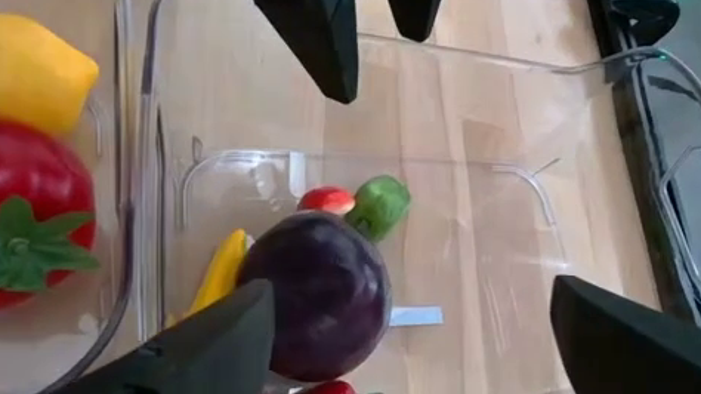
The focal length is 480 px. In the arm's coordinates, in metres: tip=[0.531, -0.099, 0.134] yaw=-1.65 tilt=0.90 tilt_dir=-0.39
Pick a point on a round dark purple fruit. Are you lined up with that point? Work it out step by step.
Round dark purple fruit: pixel (315, 295)
Going straight down, the gripper lands at: (291, 379)
Error right in the picture ≈ 0.002 m
Error up in the picture ≈ 0.029 m
Picture right, in the arm's axes = (cos(yaw), sin(yaw)) = (cos(-1.65), sin(-1.65)) = (-0.079, -0.997)
Picture up, in the arm's axes = (-sin(yaw), cos(yaw)) = (0.997, -0.079)
Move = error right · picture right + error up · picture up = 0.002 · (-0.079, -0.997) + 0.029 · (0.997, -0.079) = (0.029, -0.004) m
New position = tip + move = (0.531, -0.099) + (0.029, -0.004) = (0.560, -0.103) m
Length of the move = √(0.029² + (-0.004)²) = 0.029 m
Lined up (within 0.02 m)? 0.029 ≥ 0.02, so no
